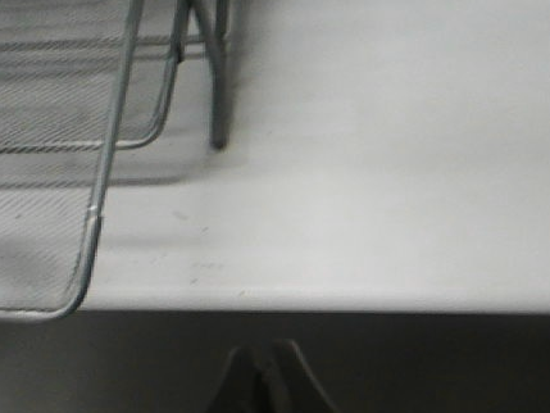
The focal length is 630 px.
What's the range from the camera to the point at column 253, row 145, in meters? 0.439
Compute the depth difference, the point at column 389, row 377 minus the point at column 416, row 80. In meters, please. 0.656
Which one's nearer, the point at column 50, row 202 or the point at column 500, row 249? point at column 500, row 249
